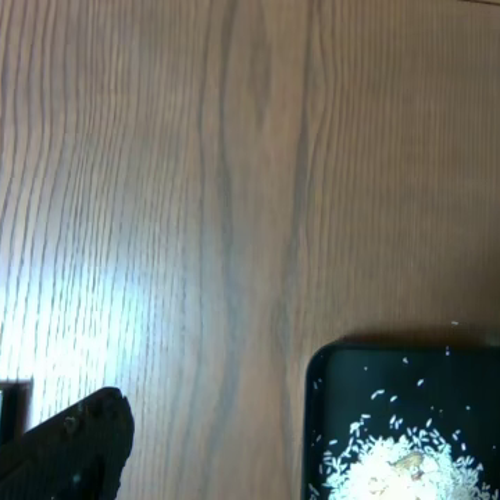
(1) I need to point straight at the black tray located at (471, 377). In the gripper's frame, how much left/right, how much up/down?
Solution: 12.8cm right, 18.3cm down
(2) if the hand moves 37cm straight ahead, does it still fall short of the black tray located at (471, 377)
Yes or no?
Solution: No
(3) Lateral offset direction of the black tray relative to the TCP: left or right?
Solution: Right
